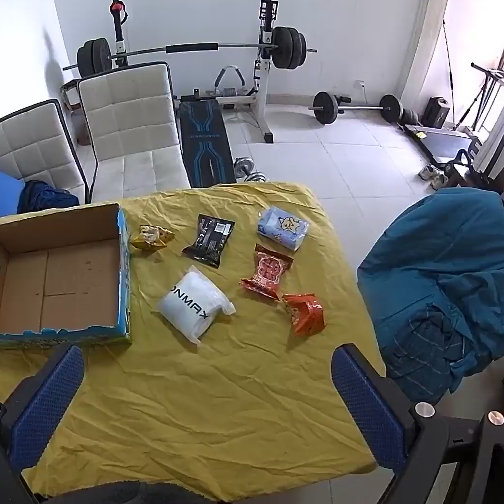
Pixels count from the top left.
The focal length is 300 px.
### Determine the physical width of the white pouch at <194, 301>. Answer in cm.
10.5 centimetres

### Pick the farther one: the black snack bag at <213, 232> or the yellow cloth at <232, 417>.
the black snack bag

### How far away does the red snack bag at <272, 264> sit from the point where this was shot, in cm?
59.0 centimetres

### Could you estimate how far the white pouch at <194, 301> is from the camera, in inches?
20.5 inches

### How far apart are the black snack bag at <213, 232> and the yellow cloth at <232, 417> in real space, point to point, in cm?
38.7 centimetres

